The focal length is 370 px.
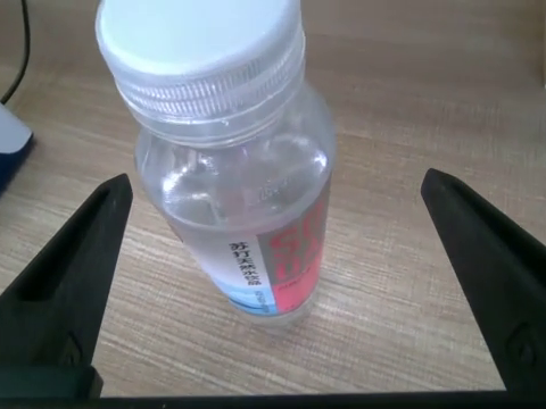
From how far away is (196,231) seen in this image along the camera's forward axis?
3.83 inches

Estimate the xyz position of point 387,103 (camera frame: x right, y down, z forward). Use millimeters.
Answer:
(96, -85, 321)

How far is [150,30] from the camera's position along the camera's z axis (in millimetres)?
64

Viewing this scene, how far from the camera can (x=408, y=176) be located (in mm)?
281

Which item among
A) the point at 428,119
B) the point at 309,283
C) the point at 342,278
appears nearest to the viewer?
the point at 309,283

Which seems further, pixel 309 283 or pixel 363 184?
pixel 363 184

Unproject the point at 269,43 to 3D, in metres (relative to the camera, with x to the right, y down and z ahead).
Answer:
(-0.001, -0.027, 0.062)

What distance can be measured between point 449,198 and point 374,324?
0.14 meters

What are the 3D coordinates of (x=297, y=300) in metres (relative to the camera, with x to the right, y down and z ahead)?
(0.011, 0.046, 0.179)

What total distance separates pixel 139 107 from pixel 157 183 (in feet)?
0.09

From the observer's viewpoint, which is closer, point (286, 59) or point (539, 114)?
point (286, 59)

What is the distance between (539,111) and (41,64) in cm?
46.7

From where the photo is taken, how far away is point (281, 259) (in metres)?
0.12

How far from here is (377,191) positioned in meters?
0.28

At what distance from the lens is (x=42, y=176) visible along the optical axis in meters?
0.30

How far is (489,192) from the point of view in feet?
0.89

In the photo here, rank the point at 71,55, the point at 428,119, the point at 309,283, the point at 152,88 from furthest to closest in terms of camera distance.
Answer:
the point at 71,55
the point at 428,119
the point at 309,283
the point at 152,88

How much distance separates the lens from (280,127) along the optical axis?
3.35 inches

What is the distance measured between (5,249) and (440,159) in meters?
0.34

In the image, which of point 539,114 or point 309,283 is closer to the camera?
point 309,283

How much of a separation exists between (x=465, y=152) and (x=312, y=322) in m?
0.17

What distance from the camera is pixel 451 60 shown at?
0.34 meters

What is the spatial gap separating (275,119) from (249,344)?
0.18 metres
